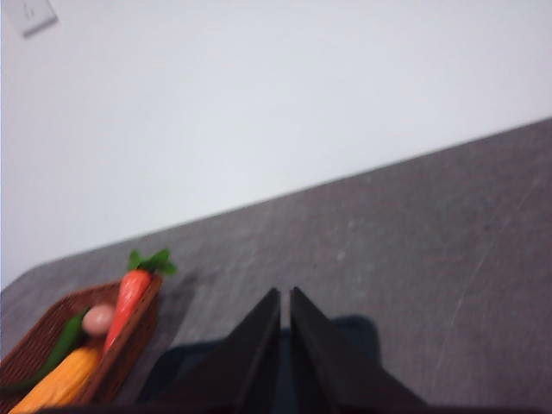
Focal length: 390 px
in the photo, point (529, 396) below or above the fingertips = below
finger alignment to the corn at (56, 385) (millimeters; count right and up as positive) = [-249, -267]
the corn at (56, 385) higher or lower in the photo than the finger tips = lower
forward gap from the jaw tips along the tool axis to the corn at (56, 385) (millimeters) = 224
